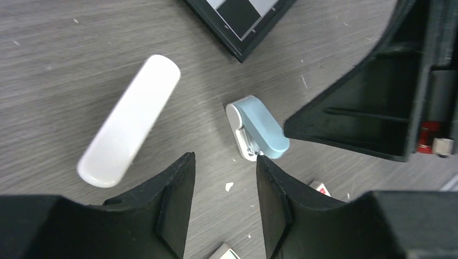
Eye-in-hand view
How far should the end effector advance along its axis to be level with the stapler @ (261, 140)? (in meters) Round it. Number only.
0.04

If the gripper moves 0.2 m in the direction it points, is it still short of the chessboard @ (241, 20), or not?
no

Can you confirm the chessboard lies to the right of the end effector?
yes

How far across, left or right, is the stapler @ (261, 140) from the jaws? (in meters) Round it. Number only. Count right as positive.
0.03

